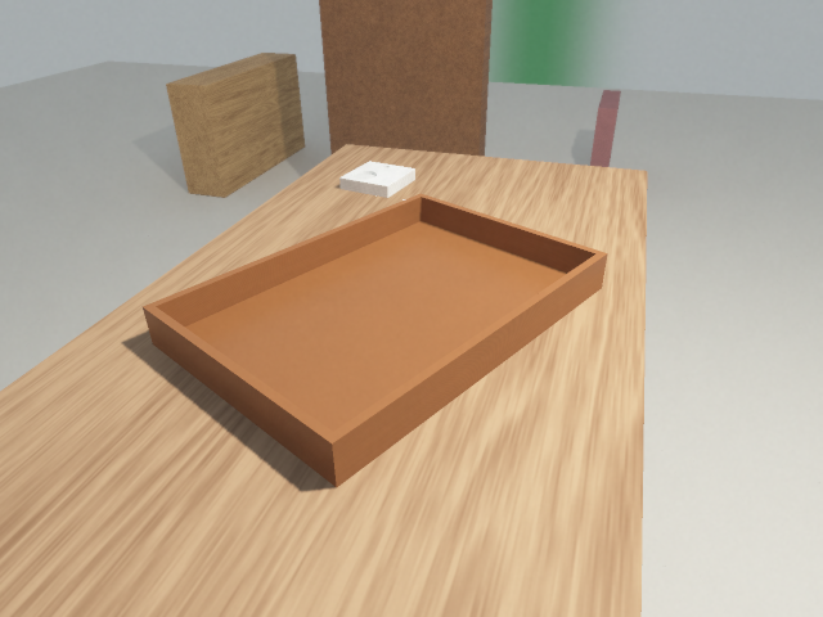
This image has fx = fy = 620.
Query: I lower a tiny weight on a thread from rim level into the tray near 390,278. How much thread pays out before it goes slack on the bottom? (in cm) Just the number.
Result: 3.5
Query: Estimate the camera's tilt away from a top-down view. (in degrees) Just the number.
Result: 59
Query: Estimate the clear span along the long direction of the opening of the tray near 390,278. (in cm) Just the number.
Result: 38.1
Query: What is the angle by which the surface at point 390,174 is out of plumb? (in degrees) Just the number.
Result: 89
